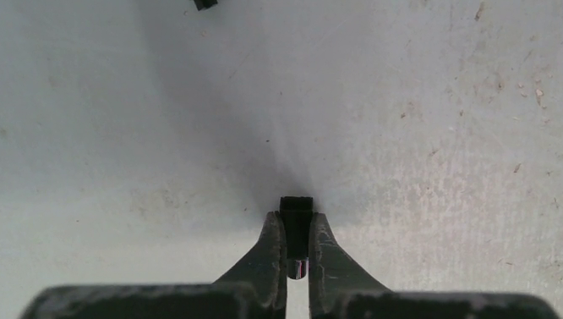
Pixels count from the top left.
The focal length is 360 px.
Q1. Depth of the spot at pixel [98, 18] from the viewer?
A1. 5.0 inches

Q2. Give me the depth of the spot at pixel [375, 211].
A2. 5.8 inches

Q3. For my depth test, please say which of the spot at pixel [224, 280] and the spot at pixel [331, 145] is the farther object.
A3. the spot at pixel [331, 145]

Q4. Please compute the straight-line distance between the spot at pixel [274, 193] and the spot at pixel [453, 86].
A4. 3.1 inches

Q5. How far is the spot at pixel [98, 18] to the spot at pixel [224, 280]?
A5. 3.9 inches

